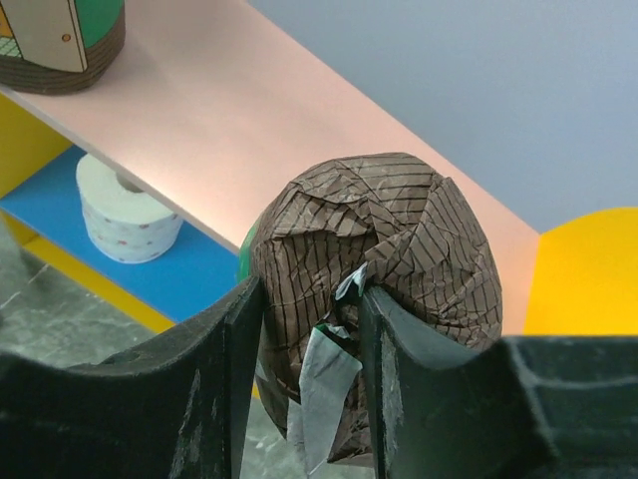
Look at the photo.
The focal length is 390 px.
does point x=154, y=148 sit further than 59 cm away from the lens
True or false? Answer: False.
